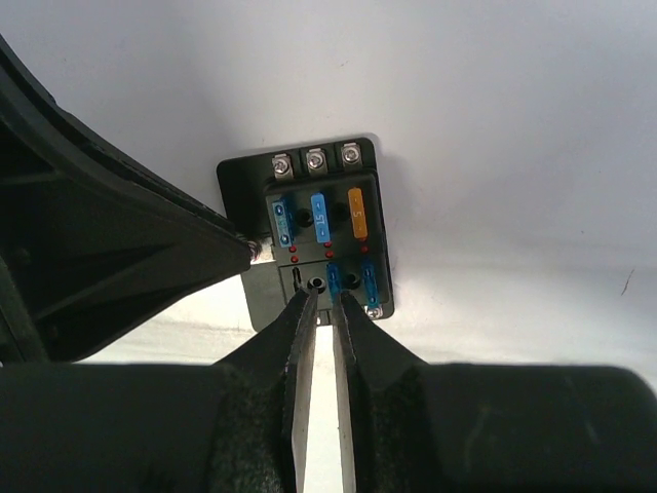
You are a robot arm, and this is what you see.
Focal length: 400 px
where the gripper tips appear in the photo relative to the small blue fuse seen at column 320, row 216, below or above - below
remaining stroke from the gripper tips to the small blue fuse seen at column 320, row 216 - 3.2 cm
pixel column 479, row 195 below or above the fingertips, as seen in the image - above
